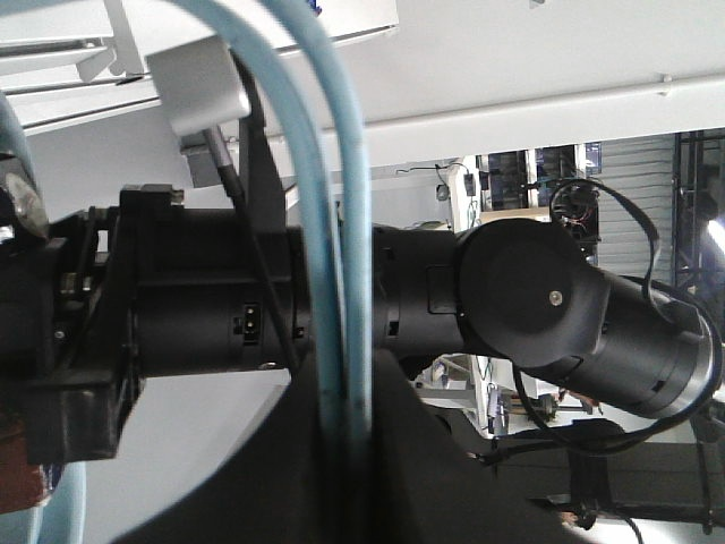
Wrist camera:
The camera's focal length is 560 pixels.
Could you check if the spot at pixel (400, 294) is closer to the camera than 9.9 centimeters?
no
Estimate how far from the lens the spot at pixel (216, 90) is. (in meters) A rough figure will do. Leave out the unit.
0.18
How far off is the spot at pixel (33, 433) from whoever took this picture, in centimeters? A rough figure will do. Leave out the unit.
16
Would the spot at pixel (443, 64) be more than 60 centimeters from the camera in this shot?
yes
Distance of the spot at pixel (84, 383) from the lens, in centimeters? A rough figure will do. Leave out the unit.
16
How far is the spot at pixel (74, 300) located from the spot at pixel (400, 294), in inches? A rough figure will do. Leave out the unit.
5
